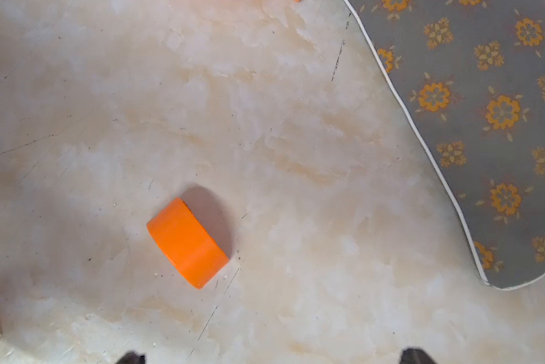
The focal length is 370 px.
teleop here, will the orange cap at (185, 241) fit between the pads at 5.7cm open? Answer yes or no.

yes

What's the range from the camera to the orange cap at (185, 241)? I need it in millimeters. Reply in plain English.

Along the camera's viewing axis, the orange cap at (185, 241) is 269mm out.

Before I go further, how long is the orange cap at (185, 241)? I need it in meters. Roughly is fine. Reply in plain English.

At full length, the orange cap at (185, 241) measures close to 0.06m.

